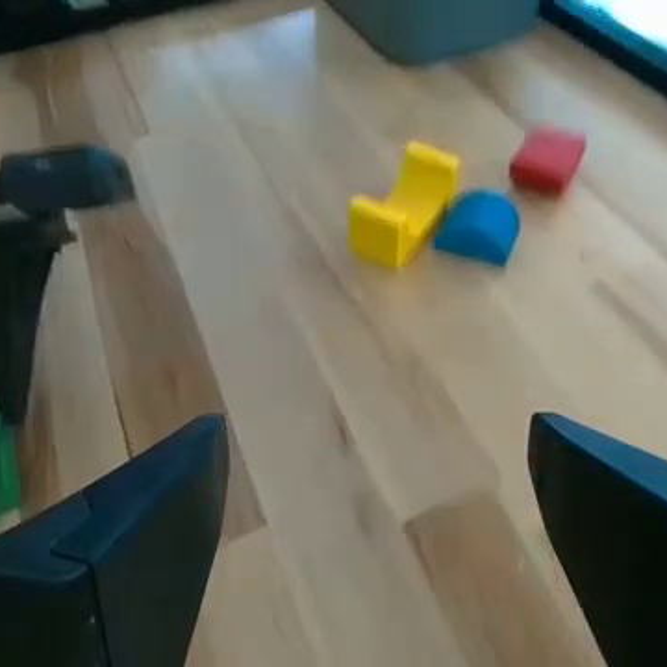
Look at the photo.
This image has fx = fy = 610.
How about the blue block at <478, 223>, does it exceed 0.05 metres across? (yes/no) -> No.
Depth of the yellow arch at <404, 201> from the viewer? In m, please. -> About 0.312 metres.
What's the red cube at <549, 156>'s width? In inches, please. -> About 1.3 inches.
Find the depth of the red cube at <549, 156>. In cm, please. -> About 31.7 centimetres.
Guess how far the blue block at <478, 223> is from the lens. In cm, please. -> About 28.8 centimetres.
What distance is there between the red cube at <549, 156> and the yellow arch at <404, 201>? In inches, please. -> About 3.2 inches.
